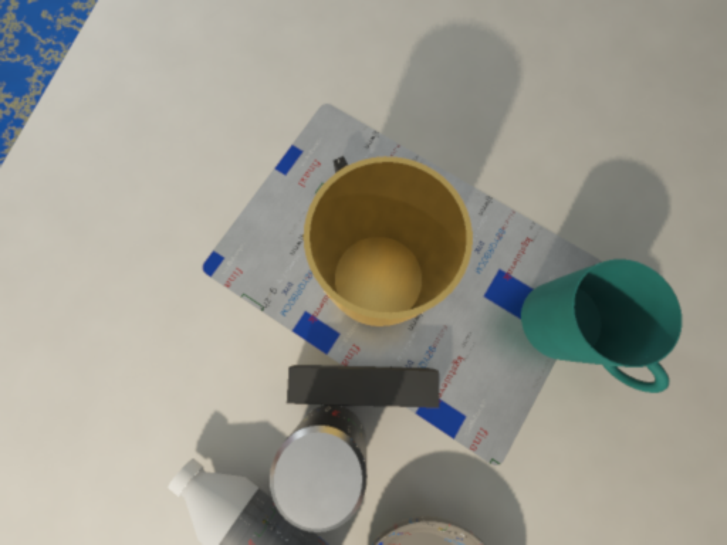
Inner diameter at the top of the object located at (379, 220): 11 centimetres
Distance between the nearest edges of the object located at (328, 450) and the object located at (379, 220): 9 centimetres
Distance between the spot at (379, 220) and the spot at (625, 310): 26 centimetres
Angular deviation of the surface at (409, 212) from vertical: 1 degree
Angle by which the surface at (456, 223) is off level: 90 degrees
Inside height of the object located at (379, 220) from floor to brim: 17 centimetres
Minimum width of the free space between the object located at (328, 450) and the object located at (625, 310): 20 centimetres
